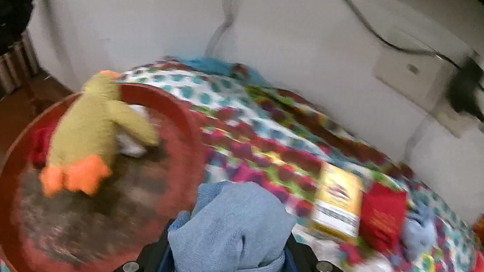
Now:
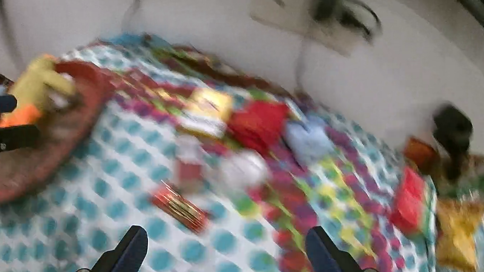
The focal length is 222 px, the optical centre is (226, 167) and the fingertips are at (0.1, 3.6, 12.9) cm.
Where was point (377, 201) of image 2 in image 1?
out of view
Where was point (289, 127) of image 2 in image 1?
[407, 220]
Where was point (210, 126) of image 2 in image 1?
[344, 222]
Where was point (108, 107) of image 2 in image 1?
[208, 170]
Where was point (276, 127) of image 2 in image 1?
[399, 223]
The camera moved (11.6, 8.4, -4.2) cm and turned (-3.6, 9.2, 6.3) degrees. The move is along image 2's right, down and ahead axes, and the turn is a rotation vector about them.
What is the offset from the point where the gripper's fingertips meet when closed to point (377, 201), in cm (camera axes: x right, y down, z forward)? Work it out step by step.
Match in image 1: out of view, so can't triangulate
Depth by eye ~ 25.5 cm
Right of the camera ~ 21.0 cm
Down from the camera ~ 4.7 cm
Offset = (right, down, depth) - fingertips = (21.0, 4.7, 25.5) - (0.1, 3.6, 12.9) = (20.9, 1.1, 12.6) cm
Between the fingers? no
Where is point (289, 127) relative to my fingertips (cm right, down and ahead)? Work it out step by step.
Match in image 1: (407, 220)
Lens distortion: too large to triangulate
Depth by eye ~ 28.9 cm
Right of the camera ~ 8.6 cm
Down from the camera ~ -5.5 cm
Offset = (right, down, depth) - fingertips = (8.6, -5.5, 28.9) - (0.1, 3.6, 12.9) = (8.5, -9.1, 16.0) cm
Between the fingers? no
